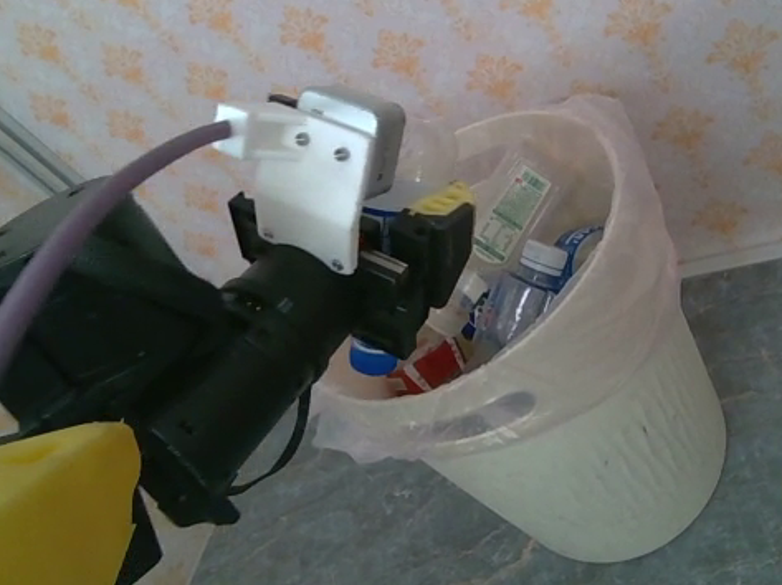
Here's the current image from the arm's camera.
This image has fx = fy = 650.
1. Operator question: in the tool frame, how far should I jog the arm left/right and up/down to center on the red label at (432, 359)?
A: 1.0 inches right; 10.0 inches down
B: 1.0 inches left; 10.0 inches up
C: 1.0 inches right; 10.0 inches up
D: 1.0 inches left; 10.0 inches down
D
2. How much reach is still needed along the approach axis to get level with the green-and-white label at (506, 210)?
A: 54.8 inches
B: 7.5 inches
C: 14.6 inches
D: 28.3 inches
C
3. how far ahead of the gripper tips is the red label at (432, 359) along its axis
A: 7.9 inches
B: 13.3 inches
B
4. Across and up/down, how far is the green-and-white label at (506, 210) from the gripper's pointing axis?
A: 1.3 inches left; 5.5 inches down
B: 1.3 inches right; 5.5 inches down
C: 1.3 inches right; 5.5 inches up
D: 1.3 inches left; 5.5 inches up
B
